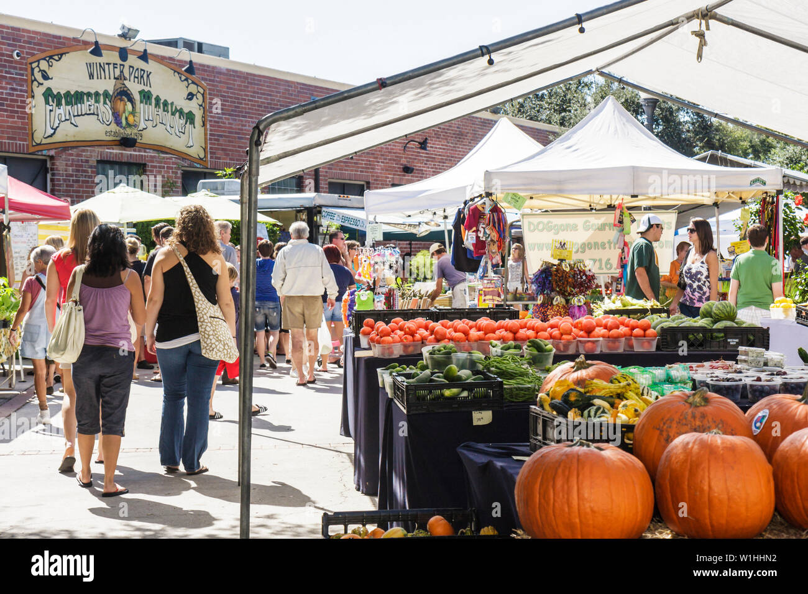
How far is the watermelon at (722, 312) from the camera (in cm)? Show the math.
Endpoints: (711, 311), (737, 311)
Physical size ≈ 21.5 cm
Apparent size = 737 − 711 = 26 px
Focal length ≈ 780 px
Distance from the camera = focal length × physical size / apparent size = 780 × 21.5 / 26 = 645.0 cm
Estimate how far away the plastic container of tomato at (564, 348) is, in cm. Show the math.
Endpoints: (551, 344), (576, 344)
Physical size ≈ 20.3 cm
Apparent size = 576 − 551 = 25 px
Distance from the camera = focal length × physical size / apparent size = 780 × 20.3 / 25 = 633.4 cm
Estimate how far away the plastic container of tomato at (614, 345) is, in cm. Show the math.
Endpoints: (600, 345), (624, 344)
Physical size ≈ 19.2 cm
Apparent size = √((624 − 600)² + (345 − 344)²) = 24 px
Distance from the camera = focal length × physical size / apparent size = 780 × 19.2 / 24 = 624.0 cm
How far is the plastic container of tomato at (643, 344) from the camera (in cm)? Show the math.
Endpoints: (632, 344), (656, 344)
Physical size ≈ 19.4 cm
Apparent size = 656 − 632 = 24 px
Distance from the camera = focal length × physical size / apparent size = 780 × 19.4 / 24 = 630.5 cm
